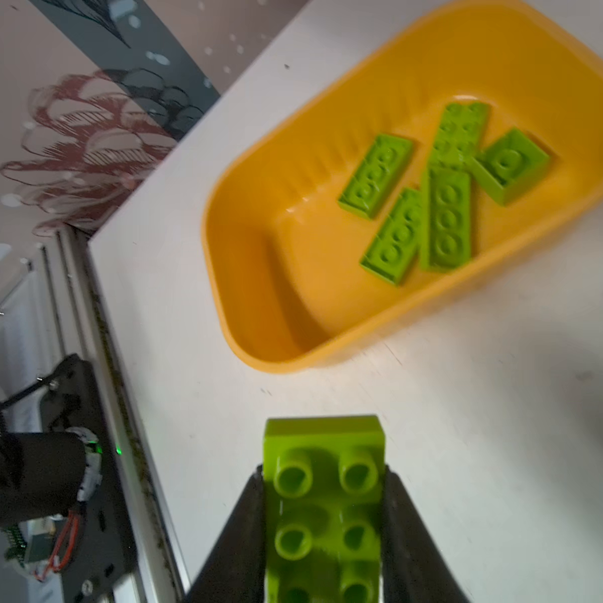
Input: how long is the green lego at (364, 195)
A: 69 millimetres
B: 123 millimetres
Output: A
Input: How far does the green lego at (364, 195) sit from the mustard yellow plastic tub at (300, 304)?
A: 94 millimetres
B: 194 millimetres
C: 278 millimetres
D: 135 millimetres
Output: A
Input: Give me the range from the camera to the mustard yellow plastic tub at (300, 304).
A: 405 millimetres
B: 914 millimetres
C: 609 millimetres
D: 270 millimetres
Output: D
